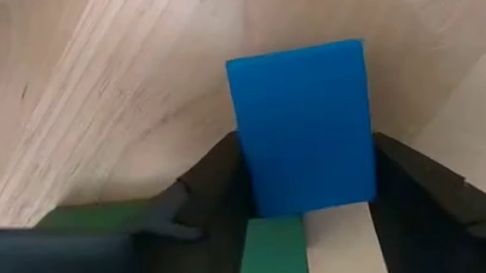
From the image, the width of the blue block at (x=299, y=88) is estimated at 27 millimetres.
